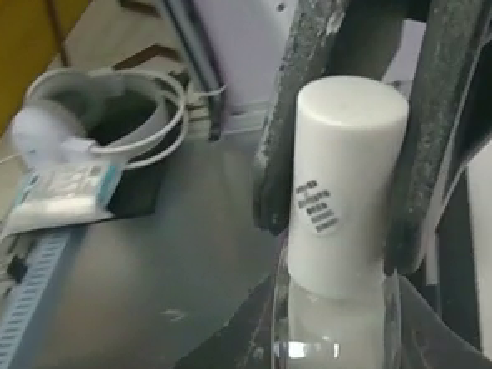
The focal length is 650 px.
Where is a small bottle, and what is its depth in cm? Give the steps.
Location: (334, 339)
Edges: (278, 275), (394, 280)
Size in the image = sqrt((394 - 278)^2 + (280 - 275)^2) = 116 px
Physical size: about 2.0 cm
Depth = focal length * physical size / size in the image = 650 * 2.0 / 116 = 11.2 cm
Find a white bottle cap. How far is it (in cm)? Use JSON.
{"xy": [349, 115], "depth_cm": 9.0}
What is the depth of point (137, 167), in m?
0.828
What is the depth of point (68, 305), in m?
0.732
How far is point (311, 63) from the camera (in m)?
0.109
